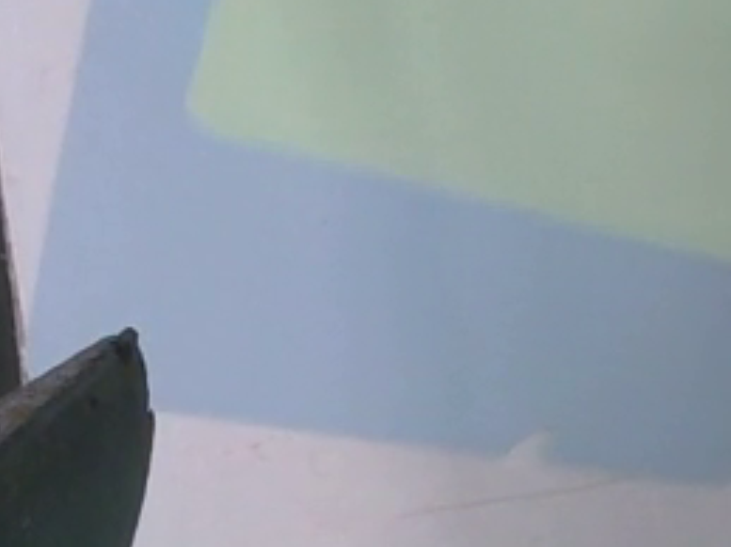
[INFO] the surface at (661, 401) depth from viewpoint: 0.37 m
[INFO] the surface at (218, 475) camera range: 0.34 m
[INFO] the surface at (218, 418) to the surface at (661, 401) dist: 0.13 m
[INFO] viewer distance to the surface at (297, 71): 0.34 m
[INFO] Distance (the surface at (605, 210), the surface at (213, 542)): 0.15 m
